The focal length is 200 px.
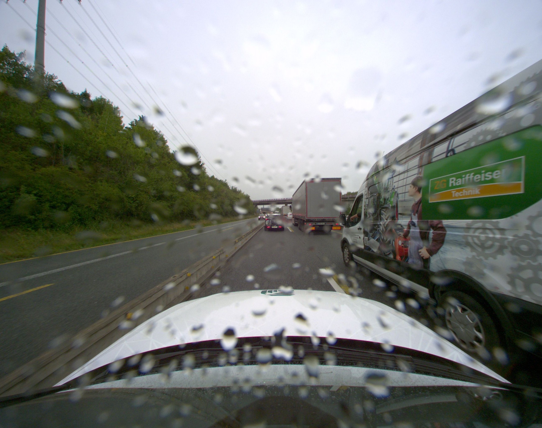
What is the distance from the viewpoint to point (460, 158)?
215 cm

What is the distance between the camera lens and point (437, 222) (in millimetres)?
2403

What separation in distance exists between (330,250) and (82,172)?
1921cm

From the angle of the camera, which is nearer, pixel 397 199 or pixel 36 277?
pixel 397 199

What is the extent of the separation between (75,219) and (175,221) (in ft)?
42.0

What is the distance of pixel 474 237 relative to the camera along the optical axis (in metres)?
1.95

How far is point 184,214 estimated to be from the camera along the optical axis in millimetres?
25361

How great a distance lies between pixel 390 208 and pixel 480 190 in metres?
1.54

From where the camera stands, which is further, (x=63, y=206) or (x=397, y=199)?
(x=63, y=206)

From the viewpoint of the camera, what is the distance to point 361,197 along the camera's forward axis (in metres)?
5.01

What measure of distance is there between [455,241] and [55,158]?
64.8 feet

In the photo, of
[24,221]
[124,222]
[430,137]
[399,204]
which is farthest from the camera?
[124,222]

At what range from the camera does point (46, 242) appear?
970 centimetres

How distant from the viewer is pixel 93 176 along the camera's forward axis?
56.0ft

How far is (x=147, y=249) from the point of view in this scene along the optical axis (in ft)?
29.4

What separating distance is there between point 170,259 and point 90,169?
15.9m

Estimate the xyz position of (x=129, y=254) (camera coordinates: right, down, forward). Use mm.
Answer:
(-5796, 1634, 8081)

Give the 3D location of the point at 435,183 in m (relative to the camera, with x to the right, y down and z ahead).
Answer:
(1.96, -0.36, 2.47)

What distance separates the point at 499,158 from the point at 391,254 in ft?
6.67

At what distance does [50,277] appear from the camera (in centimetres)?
502

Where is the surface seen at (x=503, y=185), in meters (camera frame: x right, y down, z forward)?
(1.93, -0.23, 1.72)

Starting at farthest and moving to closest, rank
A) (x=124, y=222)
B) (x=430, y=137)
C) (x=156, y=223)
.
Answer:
1. (x=156, y=223)
2. (x=124, y=222)
3. (x=430, y=137)

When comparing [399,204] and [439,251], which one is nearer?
[439,251]
